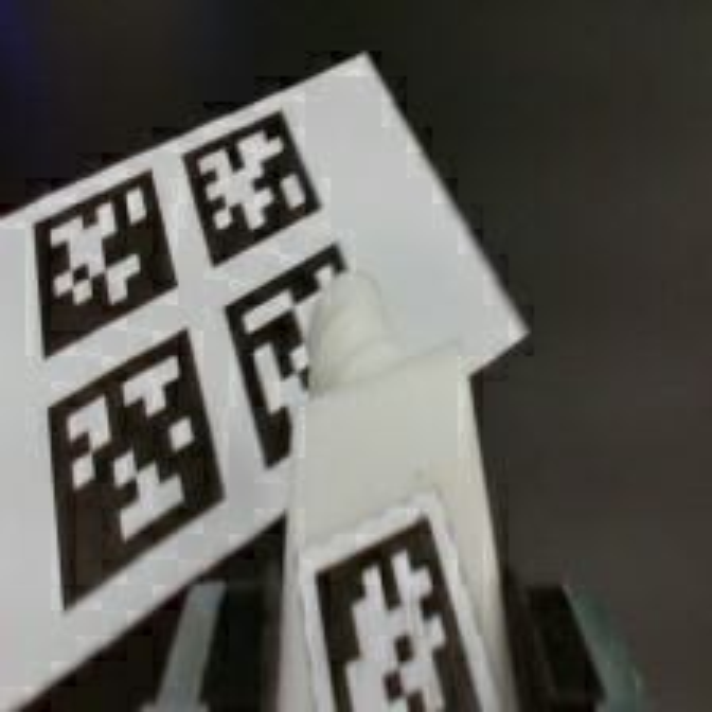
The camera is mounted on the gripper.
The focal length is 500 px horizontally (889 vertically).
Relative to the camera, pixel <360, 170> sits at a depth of 223 mm.
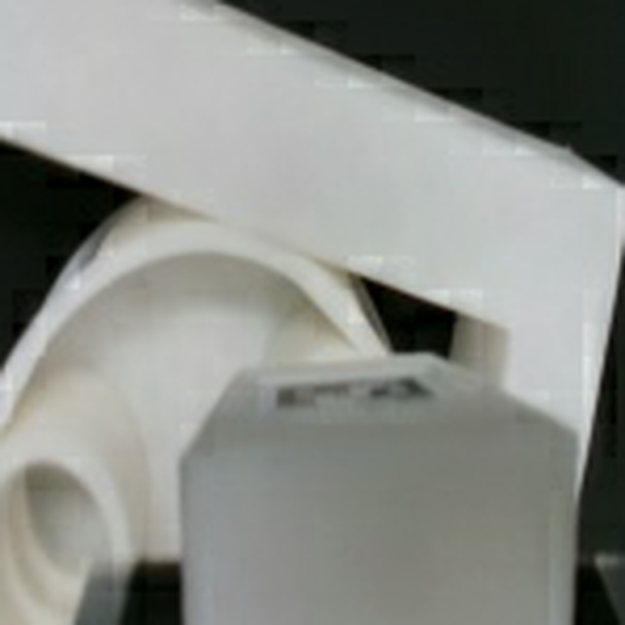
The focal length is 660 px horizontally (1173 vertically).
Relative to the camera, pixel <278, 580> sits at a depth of 66 mm.
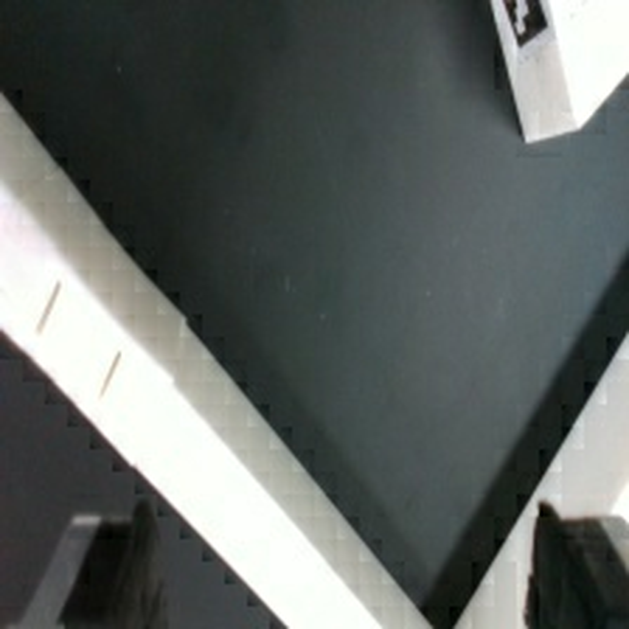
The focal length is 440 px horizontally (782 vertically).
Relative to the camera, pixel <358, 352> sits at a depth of 180 mm.
